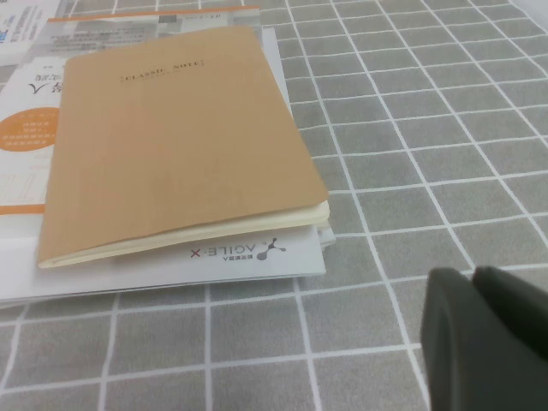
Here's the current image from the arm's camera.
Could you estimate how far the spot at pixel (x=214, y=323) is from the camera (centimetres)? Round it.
26 centimetres from the camera.

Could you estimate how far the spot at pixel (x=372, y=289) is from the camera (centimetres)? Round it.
27 centimetres from the camera.

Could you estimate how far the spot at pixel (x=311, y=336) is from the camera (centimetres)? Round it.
25 centimetres from the camera.

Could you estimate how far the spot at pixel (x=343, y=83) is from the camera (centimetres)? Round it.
43 centimetres from the camera.

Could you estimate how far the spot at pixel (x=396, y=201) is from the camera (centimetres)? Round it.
32 centimetres from the camera.

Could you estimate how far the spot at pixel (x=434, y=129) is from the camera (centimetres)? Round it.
37 centimetres from the camera.

